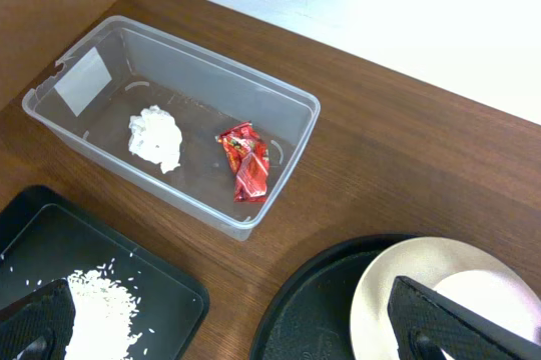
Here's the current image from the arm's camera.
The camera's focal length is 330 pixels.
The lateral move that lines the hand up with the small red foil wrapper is 1.4 cm to the right.
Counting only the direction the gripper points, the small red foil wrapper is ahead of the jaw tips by 33.1 cm.
